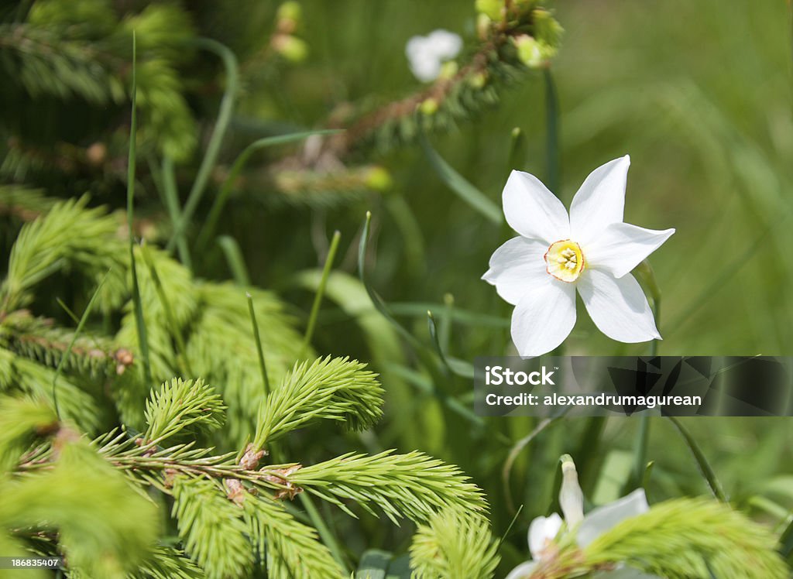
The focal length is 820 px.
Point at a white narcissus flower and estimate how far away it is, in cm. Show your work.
Pixel: (572, 262)
Opposite edges: (568, 334), (590, 173)
Apparent size = sqrt((590 - 568)**2 + (334 - 173)**2) = 162 px
Real size ~ 5.5 cm
Depth = focal length * real size / apparent size = 820 * 5.5 / 162 = 27.8 cm
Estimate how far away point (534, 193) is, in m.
0.276
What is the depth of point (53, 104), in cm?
43.8
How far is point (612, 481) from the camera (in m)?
0.345
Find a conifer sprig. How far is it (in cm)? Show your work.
Pixel: (391, 484)
Opposite edges: (283, 476), (483, 495)
Apparent size = sqrt((483 - 283)**2 + (495 - 476)**2) = 201 px
Real size ~ 6.3 cm
Depth = focal length * real size / apparent size = 820 * 6.3 / 201 = 25.7 cm
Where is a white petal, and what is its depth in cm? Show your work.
Pixel: (623, 247)
Opposite edges: (585, 258), (674, 231)
Apparent size = sqrt((674 - 585)**2 + (258 - 231)**2) = 93 px
Real size ~ 3.0 cm
Depth = focal length * real size / apparent size = 820 * 3.0 / 93 = 26.5 cm
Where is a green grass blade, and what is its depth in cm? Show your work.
Pixel: (132, 234)
Opposite edges: (134, 35), (149, 385)
Apparent size = sqrt((149 - 134)**2 + (385 - 35)**2) = 350 px
Real size ~ 13.1 cm
Depth = focal length * real size / apparent size = 820 * 13.1 / 350 = 30.7 cm
